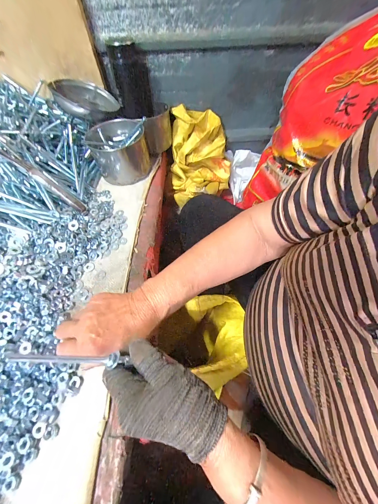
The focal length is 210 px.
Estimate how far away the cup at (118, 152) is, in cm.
50.9
